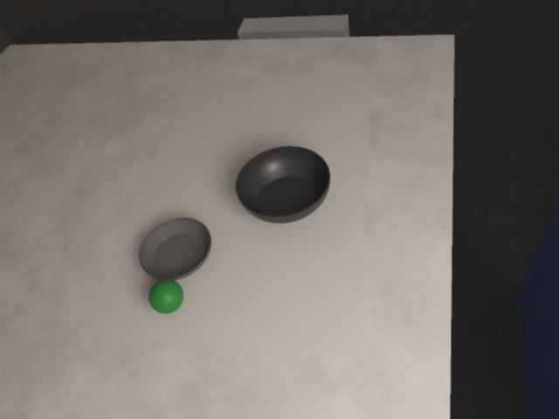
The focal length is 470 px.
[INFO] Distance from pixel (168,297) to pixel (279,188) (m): 0.225 meters
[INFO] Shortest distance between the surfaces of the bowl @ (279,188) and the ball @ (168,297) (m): 0.128 meters
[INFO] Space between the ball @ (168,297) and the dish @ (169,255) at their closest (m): 0.004 meters
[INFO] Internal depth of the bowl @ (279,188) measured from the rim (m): 0.038 meters
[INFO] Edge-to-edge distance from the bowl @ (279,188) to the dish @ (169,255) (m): 0.057 meters
